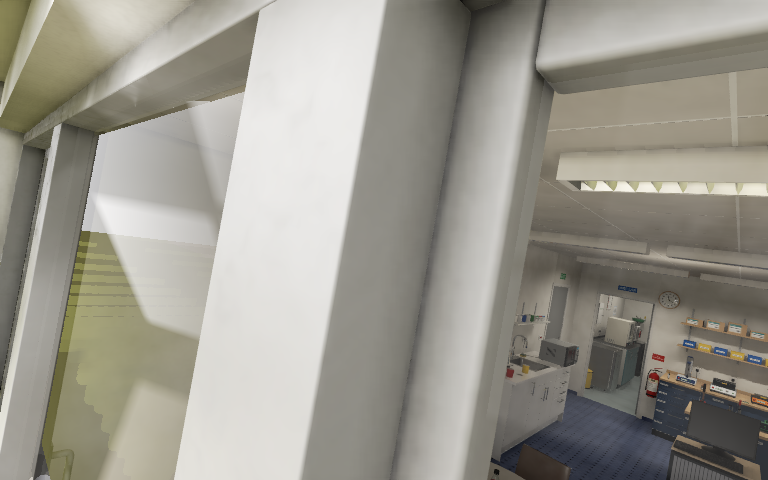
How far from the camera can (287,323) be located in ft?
0.657

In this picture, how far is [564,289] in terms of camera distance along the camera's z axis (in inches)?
276.33

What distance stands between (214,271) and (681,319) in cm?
813.3

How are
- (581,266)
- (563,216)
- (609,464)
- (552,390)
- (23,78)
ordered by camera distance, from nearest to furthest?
(23,78)
(563,216)
(609,464)
(552,390)
(581,266)

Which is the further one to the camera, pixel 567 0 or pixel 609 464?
pixel 609 464

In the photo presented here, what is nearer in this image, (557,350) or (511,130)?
(511,130)

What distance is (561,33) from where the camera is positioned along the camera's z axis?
196 mm

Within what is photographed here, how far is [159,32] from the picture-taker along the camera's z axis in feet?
1.422

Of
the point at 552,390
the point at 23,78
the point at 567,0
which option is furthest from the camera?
the point at 552,390

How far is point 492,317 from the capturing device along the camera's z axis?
0.680ft

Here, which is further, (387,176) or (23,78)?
(23,78)

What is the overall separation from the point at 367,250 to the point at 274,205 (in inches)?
2.67

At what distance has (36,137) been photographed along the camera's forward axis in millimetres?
1268

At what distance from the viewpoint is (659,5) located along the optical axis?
0.169 m

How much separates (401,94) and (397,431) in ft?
0.621

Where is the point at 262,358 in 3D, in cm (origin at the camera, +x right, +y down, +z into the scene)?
(-6.6, 6.5, 21.2)

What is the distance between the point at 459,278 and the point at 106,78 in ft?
2.190

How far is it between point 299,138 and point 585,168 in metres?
1.144

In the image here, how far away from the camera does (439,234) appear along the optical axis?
0.758ft

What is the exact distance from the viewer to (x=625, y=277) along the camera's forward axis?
709.9 centimetres

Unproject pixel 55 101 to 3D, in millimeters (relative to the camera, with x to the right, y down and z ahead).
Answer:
(-771, -325, 912)

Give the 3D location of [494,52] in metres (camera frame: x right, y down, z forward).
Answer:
(0.063, -0.107, 0.222)

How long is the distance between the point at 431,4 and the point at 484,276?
0.482 feet
